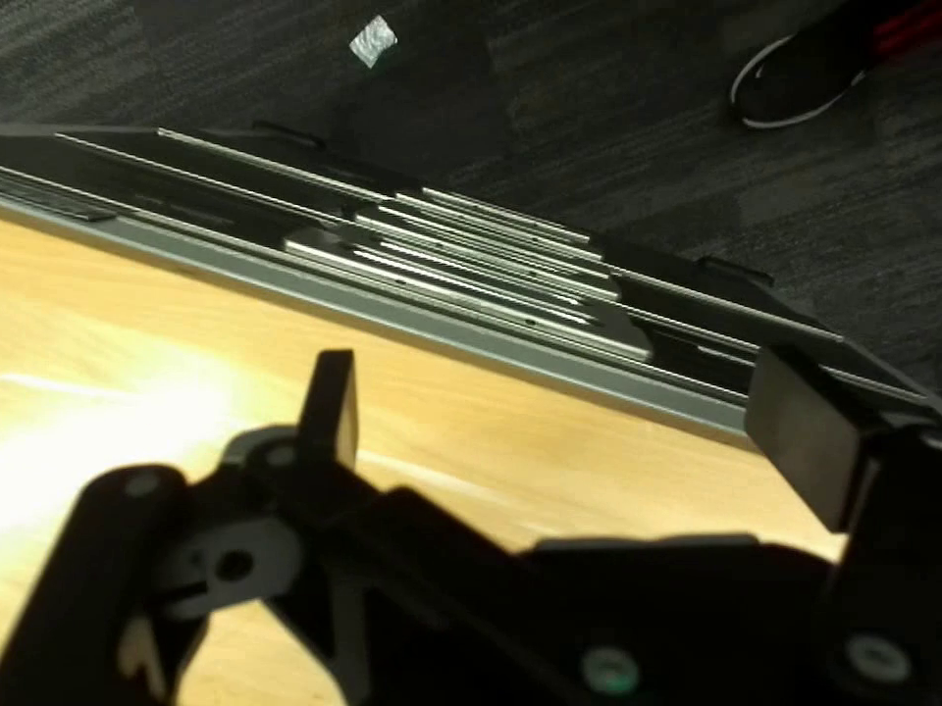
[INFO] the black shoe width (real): 12.9 centimetres
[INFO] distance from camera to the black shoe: 109.9 centimetres
